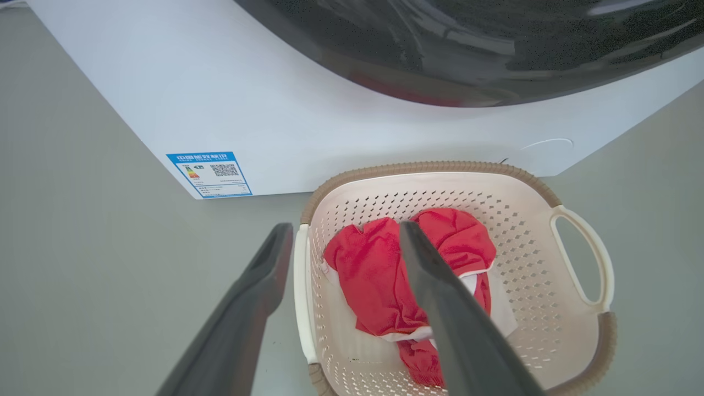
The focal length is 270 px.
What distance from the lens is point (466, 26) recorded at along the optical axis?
186mm

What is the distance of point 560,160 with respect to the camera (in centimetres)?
42.3

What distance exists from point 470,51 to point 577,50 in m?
0.087

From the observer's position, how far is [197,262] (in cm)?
35.5

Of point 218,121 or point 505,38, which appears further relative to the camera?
point 218,121

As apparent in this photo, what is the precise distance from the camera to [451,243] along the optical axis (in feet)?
1.042

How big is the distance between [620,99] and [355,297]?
38.7cm

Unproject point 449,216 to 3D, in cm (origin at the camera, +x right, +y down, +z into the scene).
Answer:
(12.9, 3.6, 35.1)

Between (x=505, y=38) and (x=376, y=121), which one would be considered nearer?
(x=505, y=38)

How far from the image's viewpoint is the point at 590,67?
0.696ft

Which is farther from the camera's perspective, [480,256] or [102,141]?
[102,141]

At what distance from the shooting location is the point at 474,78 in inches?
8.55

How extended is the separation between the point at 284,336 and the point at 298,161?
8.60 inches

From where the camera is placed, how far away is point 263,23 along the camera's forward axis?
16.4 centimetres

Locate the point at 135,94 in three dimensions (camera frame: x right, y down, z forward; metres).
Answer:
(-0.183, -0.081, 0.223)

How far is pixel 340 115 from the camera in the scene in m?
0.275

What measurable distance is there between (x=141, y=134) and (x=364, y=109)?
0.228 meters

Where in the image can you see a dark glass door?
(467, 50)
